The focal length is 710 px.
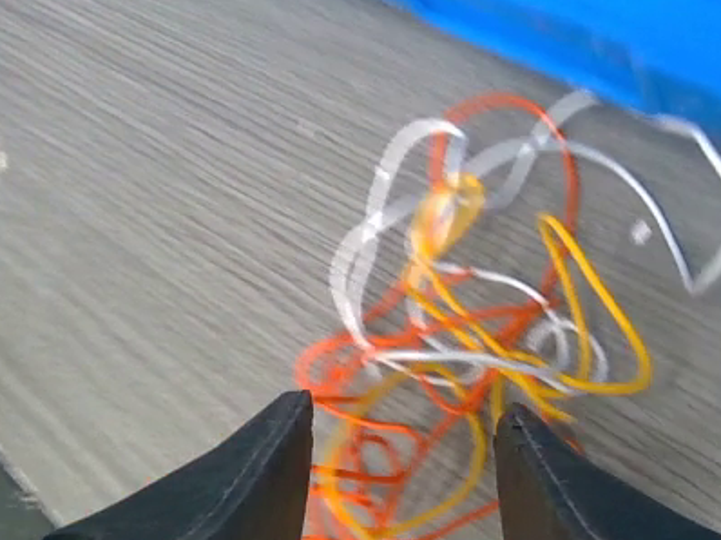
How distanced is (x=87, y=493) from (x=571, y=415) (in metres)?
0.183

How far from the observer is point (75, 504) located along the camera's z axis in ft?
0.868

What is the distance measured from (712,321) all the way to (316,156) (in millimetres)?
130

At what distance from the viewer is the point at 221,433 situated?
23.4 centimetres

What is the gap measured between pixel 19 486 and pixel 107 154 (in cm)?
13.5

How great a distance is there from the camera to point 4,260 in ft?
1.020

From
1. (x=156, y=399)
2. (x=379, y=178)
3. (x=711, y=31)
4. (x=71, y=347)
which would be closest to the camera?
(x=711, y=31)

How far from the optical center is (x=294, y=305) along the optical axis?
0.748 feet

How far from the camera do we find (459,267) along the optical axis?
0.655 feet

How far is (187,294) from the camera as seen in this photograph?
0.830 feet

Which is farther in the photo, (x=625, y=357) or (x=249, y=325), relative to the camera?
(x=249, y=325)

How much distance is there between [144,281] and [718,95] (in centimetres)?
20.3

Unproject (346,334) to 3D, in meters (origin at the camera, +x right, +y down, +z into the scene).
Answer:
(-0.004, 0.020, 0.216)

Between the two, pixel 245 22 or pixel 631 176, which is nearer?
pixel 631 176

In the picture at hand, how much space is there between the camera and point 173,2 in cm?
28.2

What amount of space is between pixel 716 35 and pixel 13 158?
288mm

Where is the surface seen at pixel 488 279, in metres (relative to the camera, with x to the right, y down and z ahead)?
(0.035, 0.003, 0.195)

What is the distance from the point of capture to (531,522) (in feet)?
0.331

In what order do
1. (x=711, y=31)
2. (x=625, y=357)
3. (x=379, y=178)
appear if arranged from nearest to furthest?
(x=711, y=31), (x=625, y=357), (x=379, y=178)

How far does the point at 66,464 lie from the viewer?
0.888ft

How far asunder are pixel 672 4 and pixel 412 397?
0.391ft

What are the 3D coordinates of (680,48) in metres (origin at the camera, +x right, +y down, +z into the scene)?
(0.057, -0.039, 0.125)

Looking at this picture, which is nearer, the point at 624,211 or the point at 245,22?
the point at 624,211
